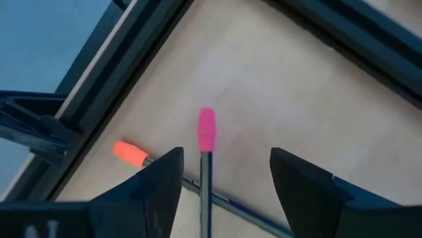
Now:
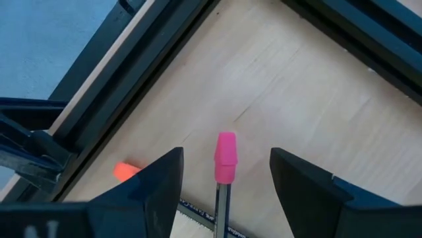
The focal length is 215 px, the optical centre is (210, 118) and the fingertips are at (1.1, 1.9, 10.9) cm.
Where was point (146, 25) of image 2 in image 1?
[132, 21]
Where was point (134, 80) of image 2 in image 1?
[125, 69]
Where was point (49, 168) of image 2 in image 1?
[58, 145]
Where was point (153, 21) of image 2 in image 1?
[138, 17]
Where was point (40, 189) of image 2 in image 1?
[51, 164]
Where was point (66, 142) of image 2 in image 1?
[71, 124]
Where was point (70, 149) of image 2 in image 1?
[75, 129]
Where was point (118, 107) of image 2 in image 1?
[113, 92]
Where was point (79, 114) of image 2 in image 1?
[79, 101]
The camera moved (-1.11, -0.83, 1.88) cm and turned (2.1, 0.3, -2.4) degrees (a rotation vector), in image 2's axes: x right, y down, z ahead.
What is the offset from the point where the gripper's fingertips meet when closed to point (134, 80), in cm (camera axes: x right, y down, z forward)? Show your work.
In image 1: (125, 69)
Lens distortion: small
Corrected for the turn = (125, 69) rotated by (-2.1, -0.3, 2.4) degrees = (126, 74)
Disparity in x = 126 - 134 = -8 px, too small to triangulate
Estimated depth ≈ 11.5 cm
Right of the camera = (x - centre x) * depth / focal length = (134 - 210) * 11.5 / 215 = -4.1 cm
Down from the camera = (y - centre y) * depth / focal length = (80 - 118) * 11.5 / 215 = -2.0 cm
Offset = (right, down, depth) - fingertips = (-4.1, -2.0, 11.5) - (1.1, 1.9, 10.9) = (-5.2, -3.9, 0.6) cm
Between the fingers? no
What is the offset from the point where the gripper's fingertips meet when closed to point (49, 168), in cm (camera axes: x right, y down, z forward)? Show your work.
In image 1: (58, 145)
Lens distortion: small, but there's too little parallax to triangulate reliably
Estimated depth ≈ 10.8 cm
Right of the camera = (x - centre x) * depth / focal length = (49 - 210) * 10.8 / 215 = -8.1 cm
Down from the camera = (y - centre y) * depth / focal length = (168 - 118) * 10.8 / 215 = 2.5 cm
Offset = (right, down, depth) - fingertips = (-8.1, 2.5, 10.8) - (1.1, 1.9, 10.9) = (-9.2, 0.6, -0.1) cm
Between the fingers? no
